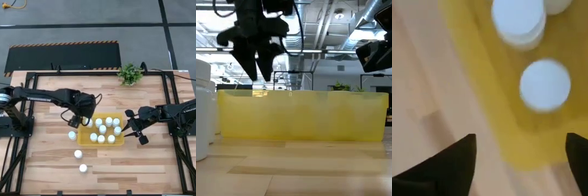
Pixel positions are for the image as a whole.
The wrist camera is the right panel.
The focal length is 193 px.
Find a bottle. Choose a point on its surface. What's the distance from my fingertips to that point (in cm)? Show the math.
Where the fingertips would meet: pixel (523, 142), depth ≈ 11.0 cm
Bottle: pixel (544, 85), depth ≈ 13.6 cm
Forward = object depth − fingertip depth = 13.6 − 11.0 = 2.6 cm
Right of the fingertips ≈ 1.8 cm
Down from the fingertips ≈ -3.6 cm
Total distance = √(forward² + right² + down²) = √(2.6² + 1.8² + (-3.6)²) = 4.8 cm
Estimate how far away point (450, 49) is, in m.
0.217
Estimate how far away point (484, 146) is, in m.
0.229
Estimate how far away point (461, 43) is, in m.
0.213
